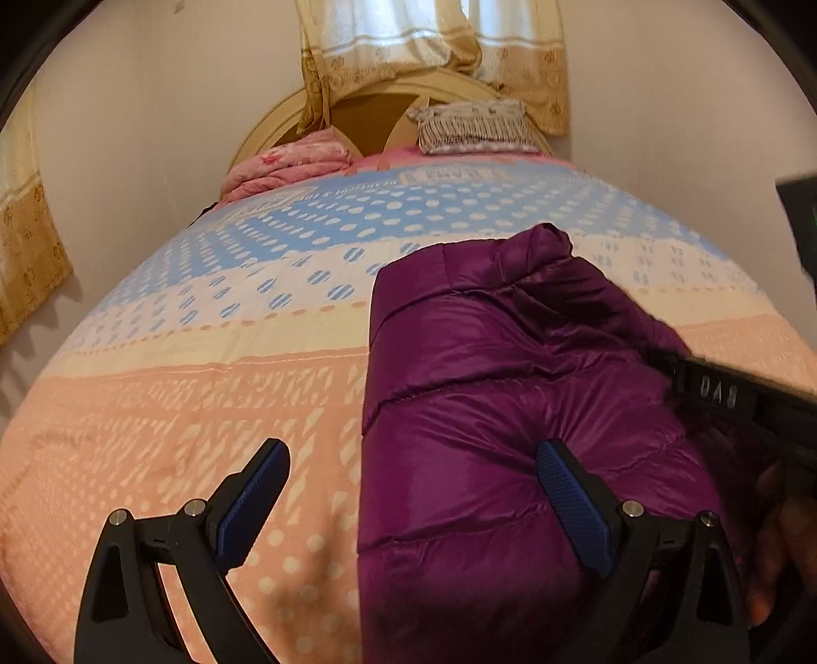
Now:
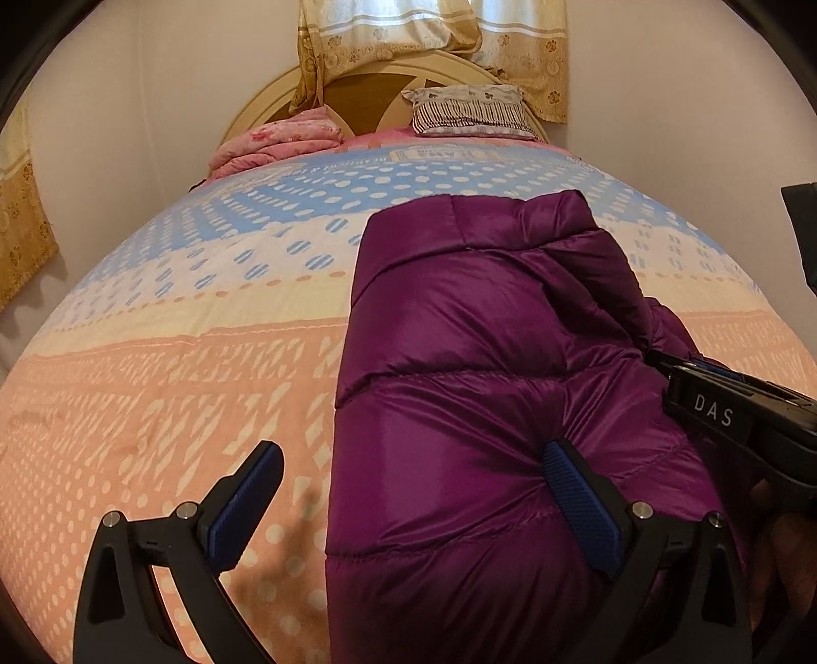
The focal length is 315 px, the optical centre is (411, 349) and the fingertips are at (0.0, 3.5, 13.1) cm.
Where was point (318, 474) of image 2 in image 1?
[353, 489]
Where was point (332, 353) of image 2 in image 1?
[359, 380]
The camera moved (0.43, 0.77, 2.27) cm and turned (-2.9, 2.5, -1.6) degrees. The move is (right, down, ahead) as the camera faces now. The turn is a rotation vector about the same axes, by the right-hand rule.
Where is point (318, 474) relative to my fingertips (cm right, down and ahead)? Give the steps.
In image 1: (353, 489)
Lens distortion: too large to triangulate
Depth ≈ 14.4 cm
Right of the camera ≈ -4.7 cm
Down from the camera ≈ 6.2 cm
From the fingertips = (right, down, depth) - fingertips = (-4.7, 6.2, 14.4) - (0.0, 3.5, 13.1) = (-4.7, 2.7, 1.3) cm
Between the fingers? no
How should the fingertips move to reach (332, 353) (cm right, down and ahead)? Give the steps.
In image 1: (359, 380)
Lens distortion: too large to triangulate
Depth ≈ 20.6 cm
Right of the camera = (x - centre x) × depth / focal length = (332 - 411) × 20.6 / 315 = -5.2 cm
Down from the camera = (y - centre y) × depth / focal length = (353 - 349) × 20.6 / 315 = 0.3 cm
From the fingertips = (right, down, depth) - fingertips = (-5.2, 0.3, 20.6) - (0.0, 3.5, 13.1) = (-5.2, -3.2, 7.5) cm
Between the fingers? no
